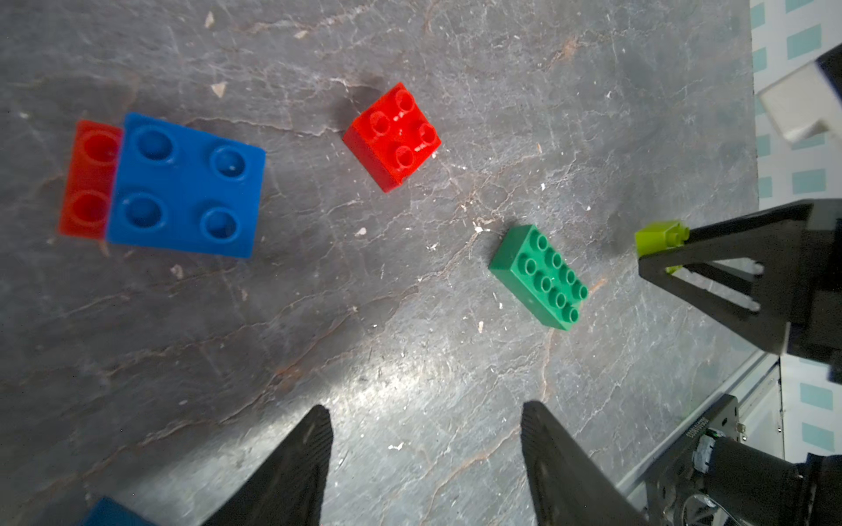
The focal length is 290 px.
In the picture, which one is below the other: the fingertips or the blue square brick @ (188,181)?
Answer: the fingertips
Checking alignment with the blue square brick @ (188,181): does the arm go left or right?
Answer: left
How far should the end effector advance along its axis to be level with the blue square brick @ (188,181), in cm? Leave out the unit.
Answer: 1.7
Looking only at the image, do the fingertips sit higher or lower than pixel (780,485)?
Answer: higher
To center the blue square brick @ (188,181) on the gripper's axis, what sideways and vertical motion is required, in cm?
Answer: left by 6.4 / up by 6.9
